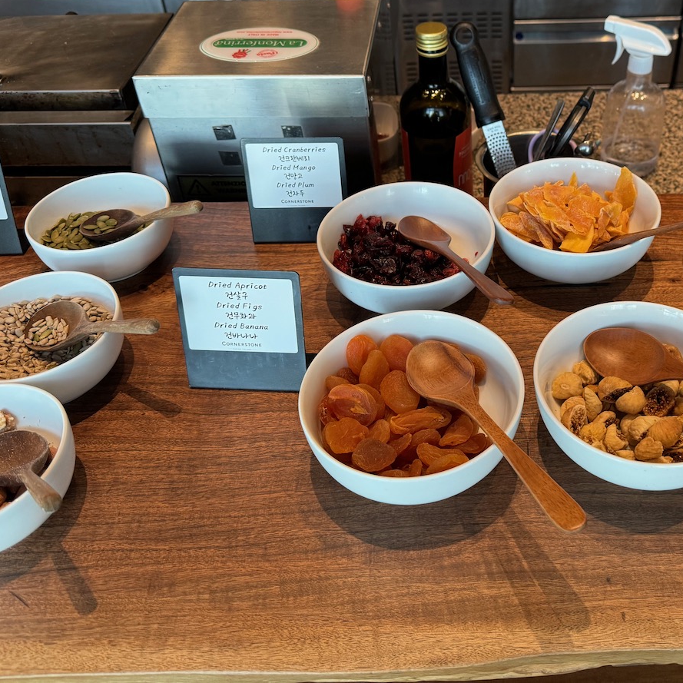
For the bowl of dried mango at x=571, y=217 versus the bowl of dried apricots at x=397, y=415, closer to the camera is the bowl of dried apricots.
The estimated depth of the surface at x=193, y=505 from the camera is 68 centimeters.
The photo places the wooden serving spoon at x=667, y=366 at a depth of 72 centimeters.
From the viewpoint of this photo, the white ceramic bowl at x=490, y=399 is 73 centimeters away.
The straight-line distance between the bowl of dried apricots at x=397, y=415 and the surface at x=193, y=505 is 15 centimeters.
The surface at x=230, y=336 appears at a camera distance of 74 centimeters.
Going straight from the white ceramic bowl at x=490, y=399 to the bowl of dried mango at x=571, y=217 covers 18 centimeters.
